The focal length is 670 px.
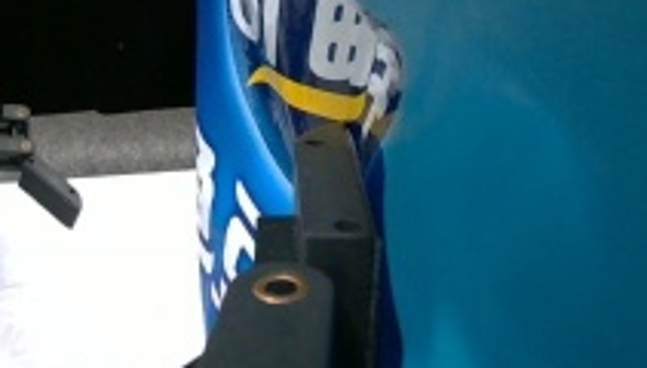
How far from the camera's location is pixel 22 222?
17.27 inches

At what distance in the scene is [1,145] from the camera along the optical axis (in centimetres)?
34.7

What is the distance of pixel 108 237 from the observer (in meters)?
0.440

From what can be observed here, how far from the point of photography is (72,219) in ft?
1.181

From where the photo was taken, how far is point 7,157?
35.1 cm

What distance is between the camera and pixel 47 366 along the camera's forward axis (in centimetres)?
37.1

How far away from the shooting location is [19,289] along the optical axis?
403 millimetres
